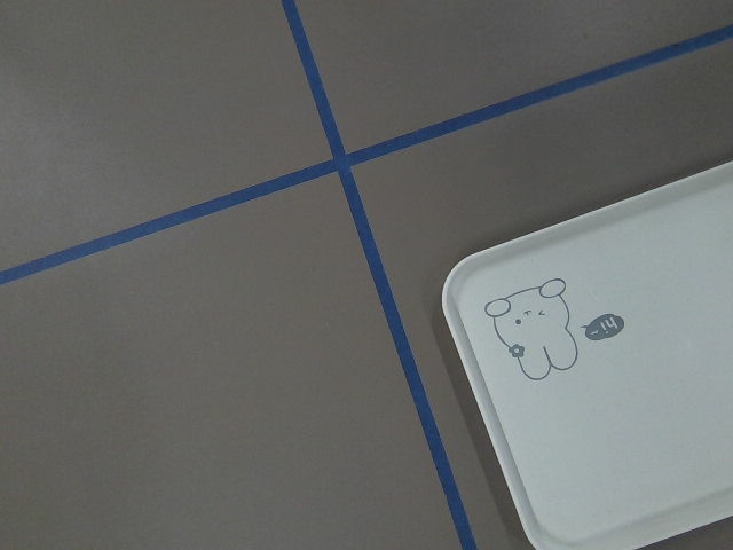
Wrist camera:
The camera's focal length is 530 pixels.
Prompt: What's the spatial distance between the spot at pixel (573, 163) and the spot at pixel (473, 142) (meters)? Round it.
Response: 0.07 m

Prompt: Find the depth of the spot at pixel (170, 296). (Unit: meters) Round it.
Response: 0.40 m

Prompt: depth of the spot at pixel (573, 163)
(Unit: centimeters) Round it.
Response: 39 cm

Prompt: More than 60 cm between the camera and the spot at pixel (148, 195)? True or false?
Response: false

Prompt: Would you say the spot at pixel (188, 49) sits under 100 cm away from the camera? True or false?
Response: true

